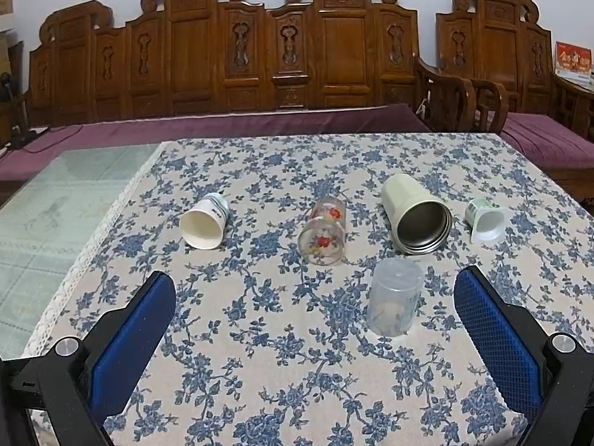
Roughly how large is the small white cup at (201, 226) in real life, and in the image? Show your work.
Real span ≈ 9.1 cm
Edges: (196, 248), (210, 193)
Span in pixels = sqrt((210 - 196)^2 + (248 - 193)^2) = 57 px
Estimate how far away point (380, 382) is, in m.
0.316
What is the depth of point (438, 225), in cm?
51.8
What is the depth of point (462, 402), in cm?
28.0
